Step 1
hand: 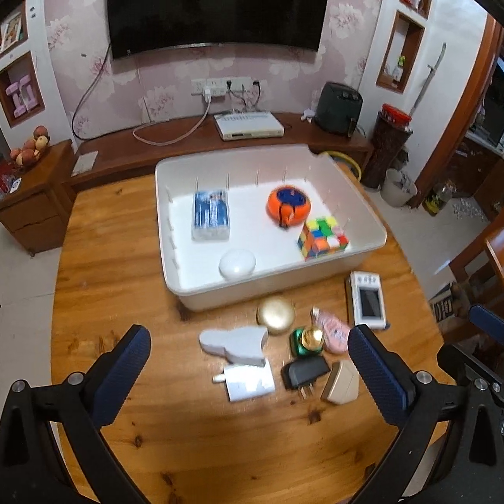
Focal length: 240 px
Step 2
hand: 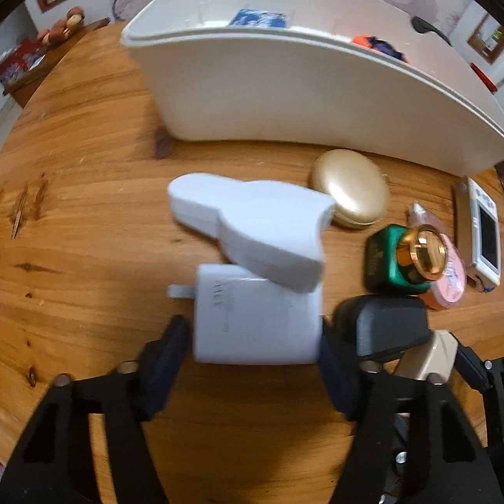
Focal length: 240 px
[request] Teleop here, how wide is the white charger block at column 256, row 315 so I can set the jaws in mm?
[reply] 38
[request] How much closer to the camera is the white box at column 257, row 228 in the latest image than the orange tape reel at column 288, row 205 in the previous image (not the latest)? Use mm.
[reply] 290
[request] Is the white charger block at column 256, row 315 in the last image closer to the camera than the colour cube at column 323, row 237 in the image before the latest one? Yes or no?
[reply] Yes.
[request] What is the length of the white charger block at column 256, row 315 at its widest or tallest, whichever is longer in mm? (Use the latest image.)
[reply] 55
